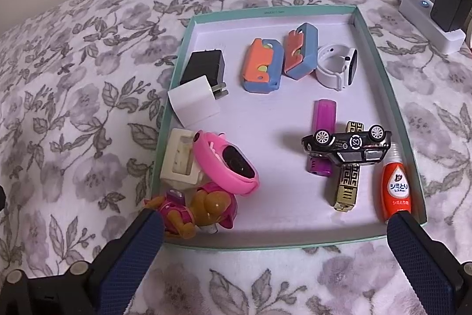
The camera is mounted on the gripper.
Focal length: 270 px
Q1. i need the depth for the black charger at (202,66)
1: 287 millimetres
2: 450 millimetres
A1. 1

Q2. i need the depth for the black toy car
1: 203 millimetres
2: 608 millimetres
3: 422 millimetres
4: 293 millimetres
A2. 1

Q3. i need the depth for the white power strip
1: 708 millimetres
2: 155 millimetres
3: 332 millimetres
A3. 3

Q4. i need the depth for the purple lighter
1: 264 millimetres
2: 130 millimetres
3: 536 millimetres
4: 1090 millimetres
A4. 1

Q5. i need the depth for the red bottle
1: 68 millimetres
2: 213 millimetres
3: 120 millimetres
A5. 2

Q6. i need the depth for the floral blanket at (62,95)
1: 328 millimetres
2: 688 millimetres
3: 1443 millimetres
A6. 1

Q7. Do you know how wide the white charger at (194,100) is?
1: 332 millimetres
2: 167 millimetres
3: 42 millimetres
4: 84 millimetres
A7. 3

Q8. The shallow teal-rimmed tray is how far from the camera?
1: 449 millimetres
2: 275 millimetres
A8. 2

